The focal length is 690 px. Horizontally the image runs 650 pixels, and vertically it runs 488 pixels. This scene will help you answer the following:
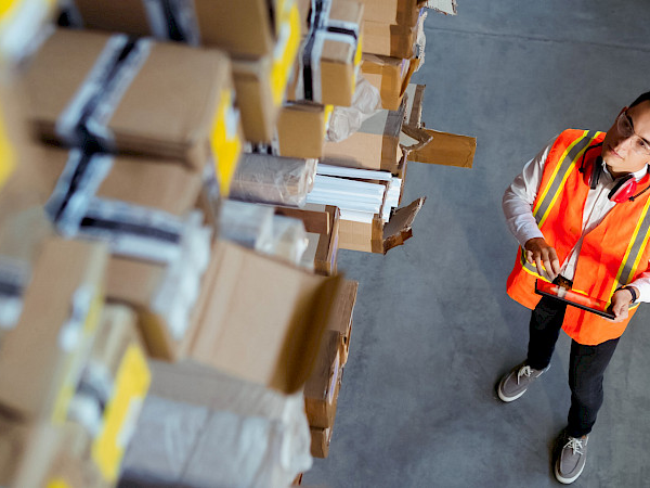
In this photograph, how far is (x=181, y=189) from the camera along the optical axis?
4.25ft

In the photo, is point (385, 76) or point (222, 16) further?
point (385, 76)

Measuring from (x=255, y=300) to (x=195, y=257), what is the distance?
0.32m

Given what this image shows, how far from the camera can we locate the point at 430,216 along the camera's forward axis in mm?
4581

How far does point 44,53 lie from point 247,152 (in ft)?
3.89

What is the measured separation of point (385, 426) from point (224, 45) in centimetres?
270

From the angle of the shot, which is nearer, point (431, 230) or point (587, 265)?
point (587, 265)

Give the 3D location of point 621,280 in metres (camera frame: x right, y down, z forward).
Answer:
(1.15, 0.14, 2.68)

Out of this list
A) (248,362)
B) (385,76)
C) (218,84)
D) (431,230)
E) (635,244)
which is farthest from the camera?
(431,230)

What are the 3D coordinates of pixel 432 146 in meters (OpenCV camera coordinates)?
(0.65, -0.59, 4.19)

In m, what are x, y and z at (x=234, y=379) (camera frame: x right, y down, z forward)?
(-0.22, 0.33, 1.70)

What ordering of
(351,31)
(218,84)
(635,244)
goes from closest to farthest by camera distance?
(218,84)
(351,31)
(635,244)

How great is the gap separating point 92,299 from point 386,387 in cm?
293

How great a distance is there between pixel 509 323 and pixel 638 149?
6.00 ft

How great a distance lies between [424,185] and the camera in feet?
15.6

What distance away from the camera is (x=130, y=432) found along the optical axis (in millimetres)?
1442

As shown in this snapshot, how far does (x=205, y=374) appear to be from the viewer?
1721mm

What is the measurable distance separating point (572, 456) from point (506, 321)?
34.8 inches

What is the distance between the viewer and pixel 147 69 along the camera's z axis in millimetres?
1362

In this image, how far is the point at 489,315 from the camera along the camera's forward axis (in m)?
4.14

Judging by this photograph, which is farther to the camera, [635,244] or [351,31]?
[635,244]

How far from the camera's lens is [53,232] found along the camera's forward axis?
3.62 feet

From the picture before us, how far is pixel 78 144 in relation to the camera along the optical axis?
1.36 meters
